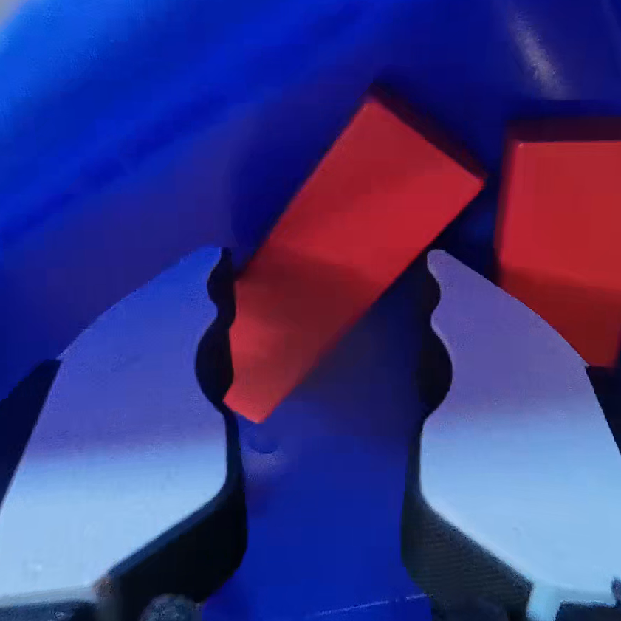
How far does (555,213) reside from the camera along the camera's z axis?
0.380 ft

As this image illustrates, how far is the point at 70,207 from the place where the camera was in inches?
6.20

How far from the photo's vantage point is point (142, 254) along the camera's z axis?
0.16 meters

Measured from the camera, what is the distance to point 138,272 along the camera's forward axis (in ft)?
0.54

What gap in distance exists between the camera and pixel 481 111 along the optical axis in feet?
0.41

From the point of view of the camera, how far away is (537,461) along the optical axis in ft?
0.25

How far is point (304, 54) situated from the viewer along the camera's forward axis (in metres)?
0.12

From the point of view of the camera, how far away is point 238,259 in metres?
0.16

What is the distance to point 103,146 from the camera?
0.07m
